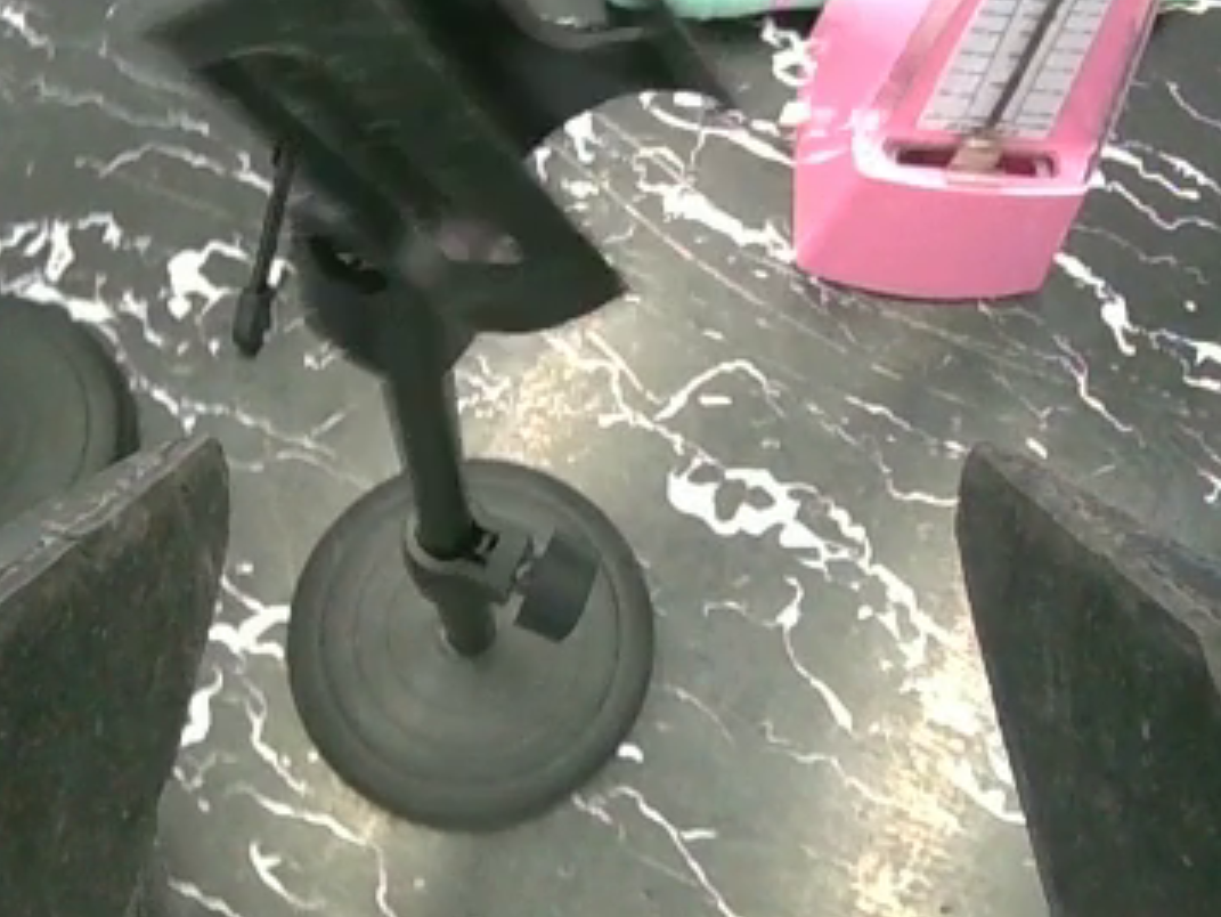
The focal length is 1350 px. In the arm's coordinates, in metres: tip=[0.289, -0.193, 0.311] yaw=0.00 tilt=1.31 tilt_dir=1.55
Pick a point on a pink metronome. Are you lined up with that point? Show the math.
Pink metronome: at (1010, 29)
Spot straight below the gripper: (534, 764)
Gap right in the image: about 0.131 m
Gap up in the image: about 0.192 m
Image right, in the arm's axes = (cos(yaw), sin(yaw)) = (cos(0.00), sin(0.00)) = (1.000, 0.000)
Image up, in the arm's axes = (-sin(yaw), cos(yaw)) = (0.000, 1.000)
Move = gap right * image right + gap up * image up = 0.131 * (1.000, 0.000) + 0.192 * (0.000, 1.000) = (0.131, 0.192) m
Goal = tip + move = (0.289, -0.193) + (0.131, 0.192) = (0.420, -0.001) m
Distance to move = sqrt(0.131^2 + 0.192^2) = 0.232 m
Lined up (within 0.02 m)? 0.232 >= 0.02, so no
